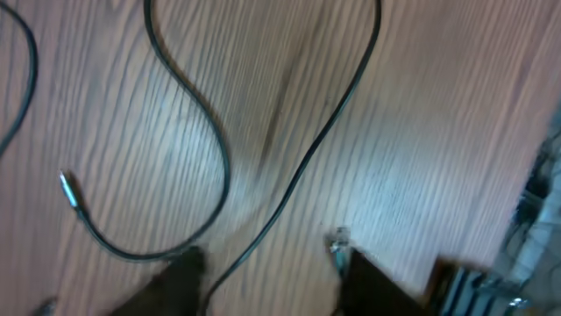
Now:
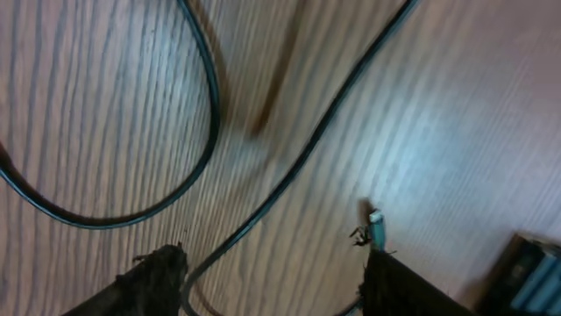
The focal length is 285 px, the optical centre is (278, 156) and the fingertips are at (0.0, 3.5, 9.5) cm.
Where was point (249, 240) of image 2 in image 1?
[248, 266]
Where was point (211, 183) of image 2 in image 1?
[222, 225]
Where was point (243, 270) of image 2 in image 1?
[244, 292]
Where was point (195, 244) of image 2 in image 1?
[210, 271]
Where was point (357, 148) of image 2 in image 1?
[319, 197]
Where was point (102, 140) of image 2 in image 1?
[151, 199]
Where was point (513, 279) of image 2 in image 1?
[442, 292]
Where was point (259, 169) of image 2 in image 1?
[254, 214]
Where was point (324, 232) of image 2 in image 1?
[301, 260]
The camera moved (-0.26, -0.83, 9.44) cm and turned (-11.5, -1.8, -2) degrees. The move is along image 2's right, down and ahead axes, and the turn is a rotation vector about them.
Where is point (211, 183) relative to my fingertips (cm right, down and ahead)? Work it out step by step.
In image 1: (222, 225)
Lens distortion: small
Without the rotation = (222, 225) rotated by (11.5, 1.8, 2) degrees = (231, 165)
Shift in x = 231 − 211 = 20 px
Pixels from centre = 231 − 278 = -47 px
Depth = (focal length × move right − pixels from centre × move ahead) ÷ shift = (285 × (-0.26) − (-47) × 9.44) ÷ 20 = (-74.1 − (-443.68)) ÷ 20 = 369.58 ÷ 20 = 18.5 cm
Right of the camera = (x − centre x) × depth ÷ focal length = (211 − 278) × 18.5 ÷ 285 = -4.3 cm
Down from the camera = (y − centre y) × depth ÷ focal length = (183 − 156) × 18.5 ÷ 285 = 1.8 cm
Offset = (right, down, depth) − fingertips = (-4.3, 1.8, 18.5) − (0.0, 3.5, 9.5) = (-4.3, -1.7, 9.0) cm
Between the fingers? no
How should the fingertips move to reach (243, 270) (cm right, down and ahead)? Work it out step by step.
In image 1: (244, 292)
Lens distortion: small
Without the rotation = (244, 292) rotated by (11.5, 1.8, 2) degrees = (252, 226)
Shift in y = 226 − 270 = -44 px
Pixels from centre = 226 − 156 = 70 px
Depth = (focal length × move down − pixels from centre × move ahead) ÷ shift = (285 × (-0.83) − 70 × 9.44) ÷ (-44) = (-236.55 − 660.8) ÷ (-44) = -897.35 ÷ (-44) = 20.4 cm
Right of the camera = (x − centre x) × depth ÷ focal length = (243 − 278) × 20.4 ÷ 285 = -2.5 cm
Down from the camera = (y − centre y) × depth ÷ focal length = (270 − 156) × 20.4 ÷ 285 = 8.2 cm
Offset = (right, down, depth) − fingertips = (-2.5, 8.2, 20.4) − (0.0, 3.5, 9.5) = (-2.5, 4.7, 10.9) cm
Between the fingers? no
